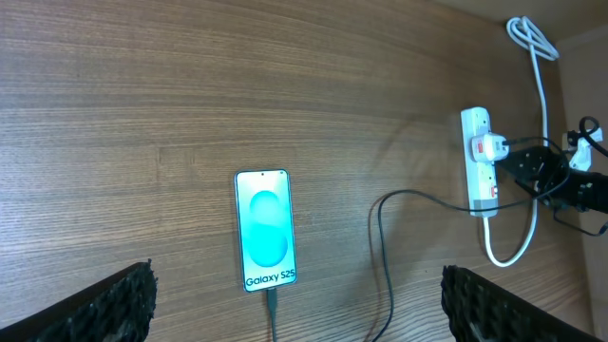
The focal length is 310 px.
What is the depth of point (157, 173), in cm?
34.1
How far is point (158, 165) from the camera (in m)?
0.342
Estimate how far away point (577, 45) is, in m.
0.765
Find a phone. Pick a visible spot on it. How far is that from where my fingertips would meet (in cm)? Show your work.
Where the fingertips would meet: pixel (301, 281), depth: about 9.5 cm
Phone: pixel (264, 218), depth: about 38.3 cm
Forward = object depth - fingertip depth = 38.3 - 9.5 = 28.8 cm
Right of the fingertips: about -4.9 cm
Down from the fingertips: about 2.3 cm
Total distance = sqrt(forward^2 + right^2 + down^2) = sqrt(28.8^2 + (-4.9)^2 + 2.3^2) = 29.3 cm
